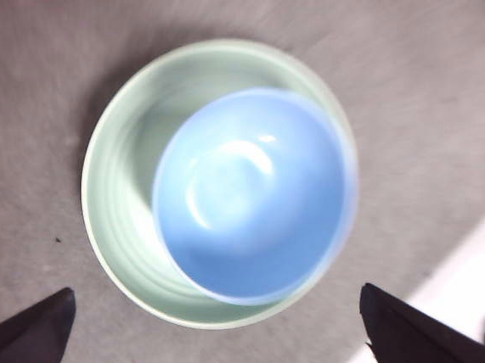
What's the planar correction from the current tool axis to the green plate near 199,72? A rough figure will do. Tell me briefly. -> Go 2 cm to the left and 6 cm up.
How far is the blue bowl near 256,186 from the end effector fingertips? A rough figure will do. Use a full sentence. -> The separation between the fingertips and the blue bowl near 256,186 measures 18 cm.
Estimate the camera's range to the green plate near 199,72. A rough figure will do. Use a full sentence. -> From the viewpoint of this photo, the green plate near 199,72 is 27 cm away.
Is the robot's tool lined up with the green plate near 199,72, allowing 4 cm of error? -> Nope.
